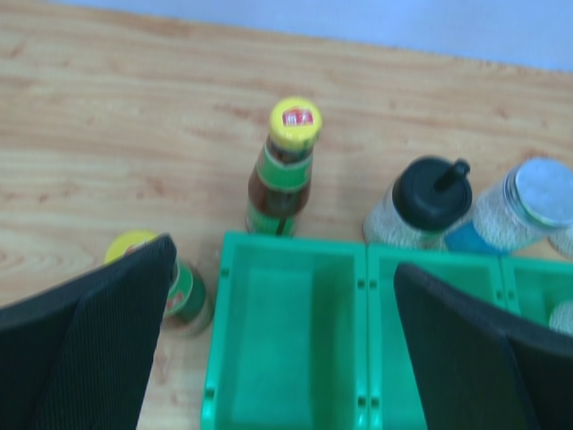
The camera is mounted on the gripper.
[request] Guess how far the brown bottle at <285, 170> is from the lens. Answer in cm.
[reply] It's about 26.4 centimetres away.
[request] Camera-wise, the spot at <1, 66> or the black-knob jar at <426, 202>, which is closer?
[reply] The closer one is the black-knob jar at <426, 202>.
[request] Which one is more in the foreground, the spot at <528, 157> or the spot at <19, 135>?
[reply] The spot at <19, 135> is in front.
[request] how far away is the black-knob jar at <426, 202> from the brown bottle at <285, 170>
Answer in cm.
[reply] 12.8 centimetres
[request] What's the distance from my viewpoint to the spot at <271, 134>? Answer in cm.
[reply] Depth: 24.0 centimetres.
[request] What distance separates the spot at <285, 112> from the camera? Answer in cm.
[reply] The spot at <285, 112> sits about 23.6 centimetres away.
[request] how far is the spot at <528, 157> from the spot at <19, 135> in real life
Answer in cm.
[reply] Roughly 59.7 centimetres.
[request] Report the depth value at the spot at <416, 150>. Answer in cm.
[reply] Looks like 46.7 centimetres.
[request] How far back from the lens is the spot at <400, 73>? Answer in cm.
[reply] Somewhere near 50.8 centimetres.
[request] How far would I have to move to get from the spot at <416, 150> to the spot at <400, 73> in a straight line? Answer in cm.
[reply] It comes to 11.6 centimetres.
